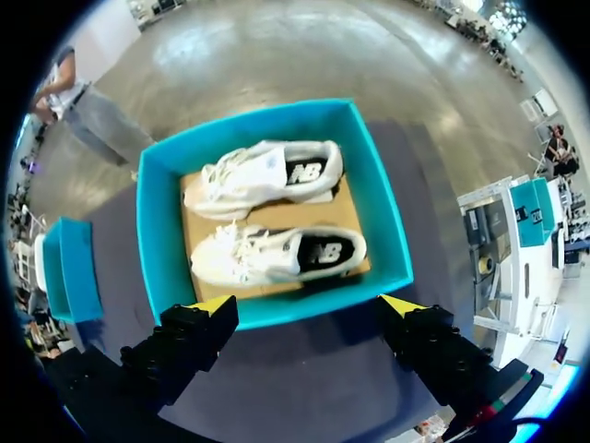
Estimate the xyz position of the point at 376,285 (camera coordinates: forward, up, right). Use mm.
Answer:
(252, -82, 96)

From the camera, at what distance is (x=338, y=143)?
36.6 cm

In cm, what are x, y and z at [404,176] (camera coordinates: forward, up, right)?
(40.4, 11.7, 22.5)

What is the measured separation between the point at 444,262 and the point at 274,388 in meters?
0.493

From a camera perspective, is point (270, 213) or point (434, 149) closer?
point (270, 213)

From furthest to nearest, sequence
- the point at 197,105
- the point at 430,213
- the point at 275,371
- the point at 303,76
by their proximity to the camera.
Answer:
the point at 303,76, the point at 197,105, the point at 430,213, the point at 275,371

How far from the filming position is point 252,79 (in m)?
1.325

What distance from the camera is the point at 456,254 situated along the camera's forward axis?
15.34 inches

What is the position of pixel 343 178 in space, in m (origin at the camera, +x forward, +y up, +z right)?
(0.384, 0.099, 0.072)

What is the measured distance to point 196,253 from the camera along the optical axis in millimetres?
285

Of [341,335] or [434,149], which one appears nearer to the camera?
[341,335]

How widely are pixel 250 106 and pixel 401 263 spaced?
1.550 m

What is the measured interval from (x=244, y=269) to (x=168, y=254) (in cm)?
15.8

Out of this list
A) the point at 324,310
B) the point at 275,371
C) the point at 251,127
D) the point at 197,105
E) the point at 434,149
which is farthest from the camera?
the point at 197,105

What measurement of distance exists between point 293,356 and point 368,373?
0.180 m

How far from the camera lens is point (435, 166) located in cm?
42.0

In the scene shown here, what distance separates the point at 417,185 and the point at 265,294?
0.412 m

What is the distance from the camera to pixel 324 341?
0.339 meters

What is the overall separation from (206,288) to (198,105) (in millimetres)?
1665

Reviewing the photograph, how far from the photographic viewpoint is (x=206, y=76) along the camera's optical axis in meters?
1.312

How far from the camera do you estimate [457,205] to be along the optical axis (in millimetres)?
411

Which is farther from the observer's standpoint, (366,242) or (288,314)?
(366,242)

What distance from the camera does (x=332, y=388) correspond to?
0.324 meters
